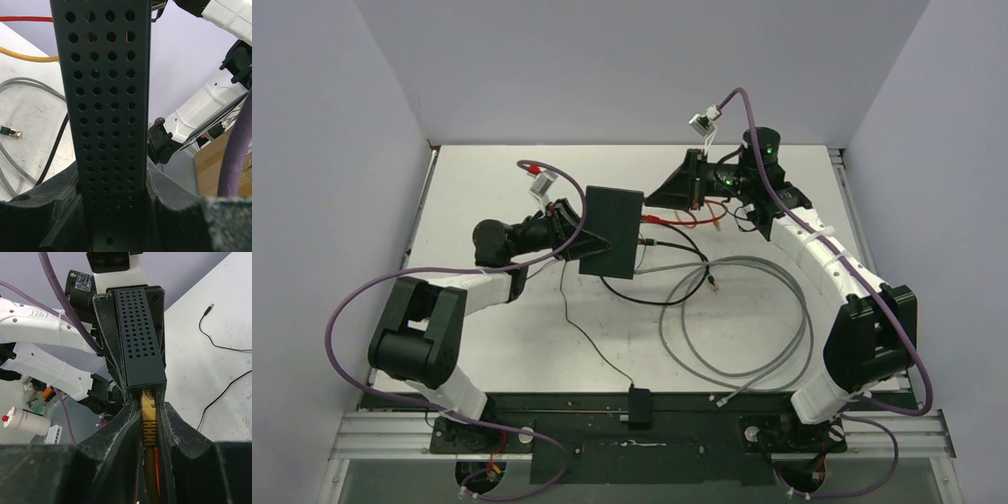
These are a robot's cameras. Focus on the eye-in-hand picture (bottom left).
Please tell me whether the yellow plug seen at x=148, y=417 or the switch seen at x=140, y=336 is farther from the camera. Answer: The switch.
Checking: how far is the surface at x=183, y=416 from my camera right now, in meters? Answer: 0.513 meters.
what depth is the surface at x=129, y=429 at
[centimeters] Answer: 9.2 centimeters.
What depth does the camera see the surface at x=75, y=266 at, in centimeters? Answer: 66.0 centimeters.
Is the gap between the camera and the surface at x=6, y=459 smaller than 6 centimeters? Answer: Yes.
